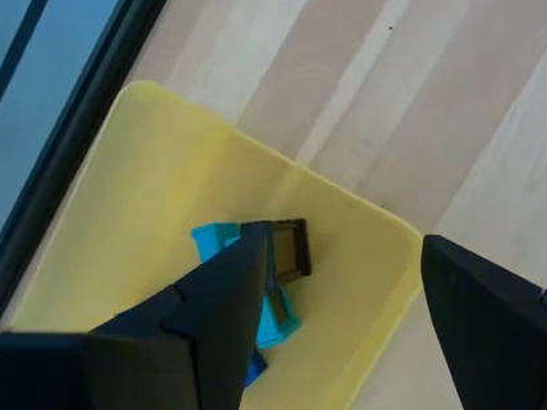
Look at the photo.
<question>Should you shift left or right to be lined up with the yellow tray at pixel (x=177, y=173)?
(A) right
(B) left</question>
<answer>B</answer>
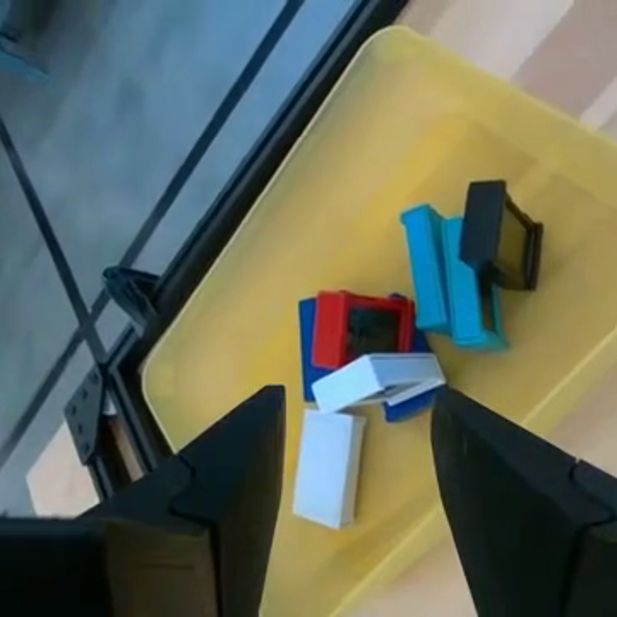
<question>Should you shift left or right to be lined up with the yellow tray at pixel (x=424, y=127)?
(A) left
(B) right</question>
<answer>B</answer>
